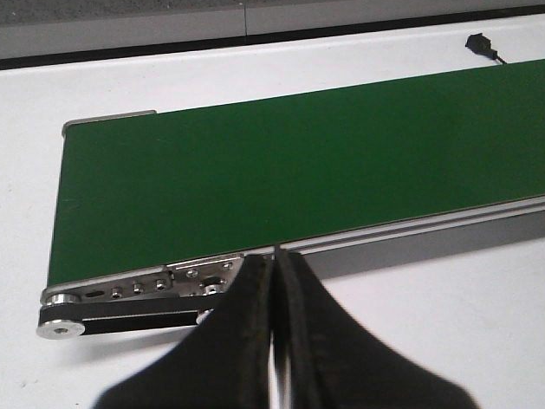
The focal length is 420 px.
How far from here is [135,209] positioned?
0.312 meters

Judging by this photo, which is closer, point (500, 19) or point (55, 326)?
point (55, 326)

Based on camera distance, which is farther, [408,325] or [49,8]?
[49,8]

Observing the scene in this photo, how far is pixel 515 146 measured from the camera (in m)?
0.349

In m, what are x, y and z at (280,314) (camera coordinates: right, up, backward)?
(0.002, -0.027, -0.108)

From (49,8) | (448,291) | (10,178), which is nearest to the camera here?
(448,291)

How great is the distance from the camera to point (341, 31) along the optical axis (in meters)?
0.560

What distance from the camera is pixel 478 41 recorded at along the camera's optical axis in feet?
1.739

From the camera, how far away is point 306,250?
0.308 metres

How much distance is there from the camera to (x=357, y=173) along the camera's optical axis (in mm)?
332

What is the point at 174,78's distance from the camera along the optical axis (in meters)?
0.505

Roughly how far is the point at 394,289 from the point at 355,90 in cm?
17.9

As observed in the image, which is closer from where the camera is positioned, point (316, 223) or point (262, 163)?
point (316, 223)

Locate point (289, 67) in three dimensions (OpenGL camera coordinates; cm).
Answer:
(2.1, 17.0, -51.9)

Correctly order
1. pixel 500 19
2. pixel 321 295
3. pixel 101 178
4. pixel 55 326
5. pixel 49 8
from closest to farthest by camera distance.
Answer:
pixel 321 295, pixel 55 326, pixel 101 178, pixel 49 8, pixel 500 19

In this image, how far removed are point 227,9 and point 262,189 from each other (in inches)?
11.66

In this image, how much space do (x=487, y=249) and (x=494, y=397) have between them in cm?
12.0

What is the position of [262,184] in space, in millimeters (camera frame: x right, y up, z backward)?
(-8, 16, -326)

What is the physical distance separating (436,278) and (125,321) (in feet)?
0.802

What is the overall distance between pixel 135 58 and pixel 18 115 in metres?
0.150

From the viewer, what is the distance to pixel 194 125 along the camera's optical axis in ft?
1.189

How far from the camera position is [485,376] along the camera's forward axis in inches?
12.40

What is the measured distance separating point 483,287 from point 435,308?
47 millimetres
